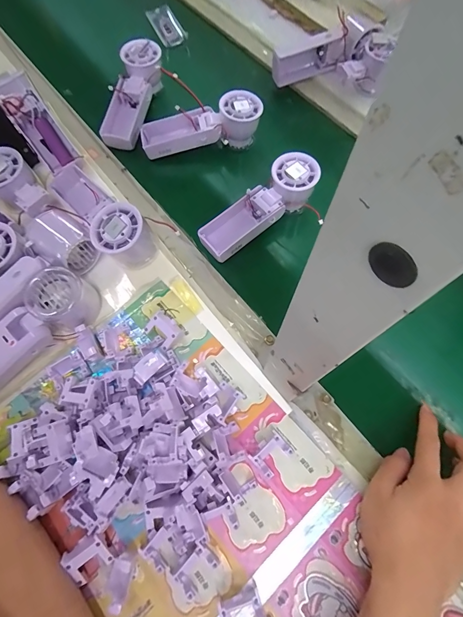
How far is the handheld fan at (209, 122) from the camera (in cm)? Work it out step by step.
Edges: (140, 131), (261, 115)
Actual size ≈ 17.2 cm
Size in pixels = √((261 − 140)² + (131 − 115)²) = 122 px
Focal length ≈ 330 px
Distance = focal length × actual size ÷ size in pixels = 330 × 17.2 ÷ 122 = 46.5 cm
